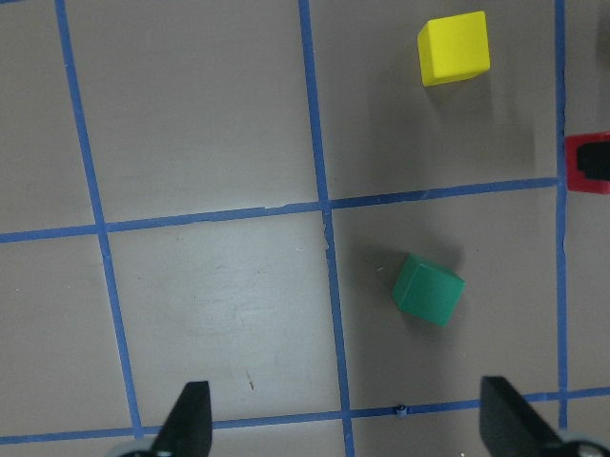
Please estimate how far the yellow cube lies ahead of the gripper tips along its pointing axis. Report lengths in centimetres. 24.7 centimetres.
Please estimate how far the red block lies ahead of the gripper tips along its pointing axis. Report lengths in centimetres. 26.6 centimetres.
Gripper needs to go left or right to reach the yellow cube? Right.
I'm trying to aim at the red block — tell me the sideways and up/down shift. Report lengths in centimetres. Right by 24.1 centimetres, then up by 7.2 centimetres.
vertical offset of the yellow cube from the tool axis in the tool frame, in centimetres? Up by 19.3 centimetres.
